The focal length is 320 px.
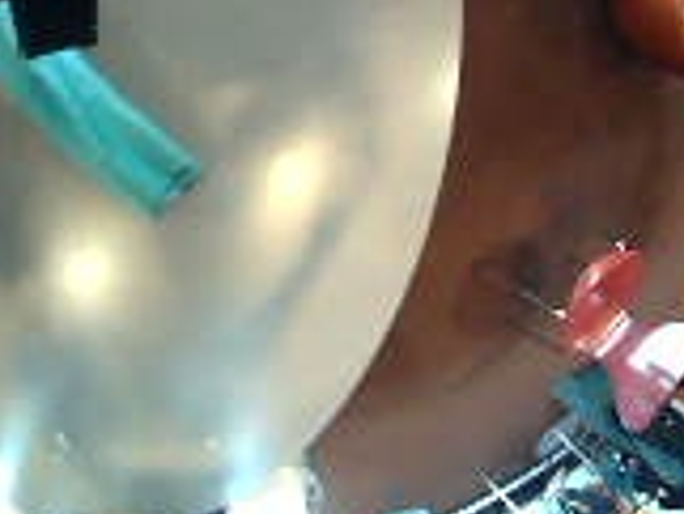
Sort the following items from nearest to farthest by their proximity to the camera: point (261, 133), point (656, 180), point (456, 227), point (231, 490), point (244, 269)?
point (261, 133) < point (244, 269) < point (231, 490) < point (456, 227) < point (656, 180)

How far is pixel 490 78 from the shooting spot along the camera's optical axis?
2.947ft

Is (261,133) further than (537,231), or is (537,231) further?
(537,231)

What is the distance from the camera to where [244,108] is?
0.146 m

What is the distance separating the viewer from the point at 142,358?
0.189 metres

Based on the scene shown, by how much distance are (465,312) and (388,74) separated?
1302mm

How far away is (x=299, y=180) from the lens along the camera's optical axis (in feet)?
0.549

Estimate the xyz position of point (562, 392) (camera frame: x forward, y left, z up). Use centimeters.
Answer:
(179.4, -149.5, -99.2)

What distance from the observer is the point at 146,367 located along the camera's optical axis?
19.2cm

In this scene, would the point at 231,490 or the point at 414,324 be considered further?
the point at 414,324

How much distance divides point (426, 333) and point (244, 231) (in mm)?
1248

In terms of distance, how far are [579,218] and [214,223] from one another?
64.29 inches

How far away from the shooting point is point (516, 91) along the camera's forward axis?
0.933 meters

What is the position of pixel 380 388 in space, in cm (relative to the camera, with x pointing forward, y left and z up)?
(138.0, -15.7, -59.5)

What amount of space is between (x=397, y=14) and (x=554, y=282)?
1.643 metres

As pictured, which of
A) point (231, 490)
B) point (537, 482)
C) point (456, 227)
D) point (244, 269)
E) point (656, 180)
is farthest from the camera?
point (537, 482)

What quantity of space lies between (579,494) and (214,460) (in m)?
3.094

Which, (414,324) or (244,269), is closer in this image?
(244,269)

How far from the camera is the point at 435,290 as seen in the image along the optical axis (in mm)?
1216

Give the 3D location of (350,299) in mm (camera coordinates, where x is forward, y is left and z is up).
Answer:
(205, -5, -27)

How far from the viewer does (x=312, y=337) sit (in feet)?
0.690

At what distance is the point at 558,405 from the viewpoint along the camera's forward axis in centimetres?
203.2

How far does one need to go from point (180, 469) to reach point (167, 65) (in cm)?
29.7
